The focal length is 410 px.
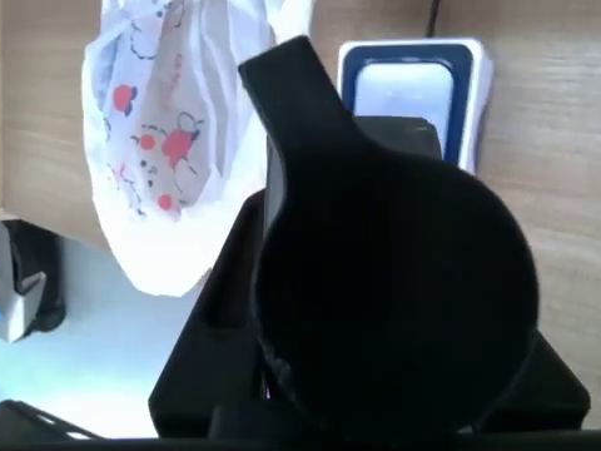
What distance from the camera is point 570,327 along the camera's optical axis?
0.949 feet

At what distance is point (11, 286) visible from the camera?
1587 mm

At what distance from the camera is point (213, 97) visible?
41.4 cm

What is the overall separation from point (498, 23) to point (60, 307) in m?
1.951

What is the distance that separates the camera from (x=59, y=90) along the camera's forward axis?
543 mm

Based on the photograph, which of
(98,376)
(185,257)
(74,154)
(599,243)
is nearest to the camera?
(599,243)

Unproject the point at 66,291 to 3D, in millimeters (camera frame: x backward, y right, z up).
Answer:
(-1785, -1020, -287)

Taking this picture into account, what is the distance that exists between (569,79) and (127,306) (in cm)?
164.3

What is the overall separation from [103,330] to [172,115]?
59.99 inches

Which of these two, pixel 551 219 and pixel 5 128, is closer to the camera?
pixel 551 219

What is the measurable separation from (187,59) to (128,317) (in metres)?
1.421

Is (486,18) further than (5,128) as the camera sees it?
No

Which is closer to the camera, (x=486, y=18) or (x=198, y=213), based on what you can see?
(x=486, y=18)

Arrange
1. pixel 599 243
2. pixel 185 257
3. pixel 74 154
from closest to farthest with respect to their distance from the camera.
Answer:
pixel 599 243
pixel 185 257
pixel 74 154

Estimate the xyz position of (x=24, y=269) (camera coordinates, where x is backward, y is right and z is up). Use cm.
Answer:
(-161.3, -109.2, -17.6)

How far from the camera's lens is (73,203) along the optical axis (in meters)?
0.548

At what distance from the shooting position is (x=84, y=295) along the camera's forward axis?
1731 millimetres

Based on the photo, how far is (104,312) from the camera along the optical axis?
1.678 metres

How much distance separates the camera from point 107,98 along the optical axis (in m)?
0.384

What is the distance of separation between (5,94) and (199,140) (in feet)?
1.269

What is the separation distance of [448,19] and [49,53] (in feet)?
1.688

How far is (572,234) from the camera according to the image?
0.283 metres

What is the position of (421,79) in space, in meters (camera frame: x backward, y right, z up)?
(-0.285, 0.085, 0.102)
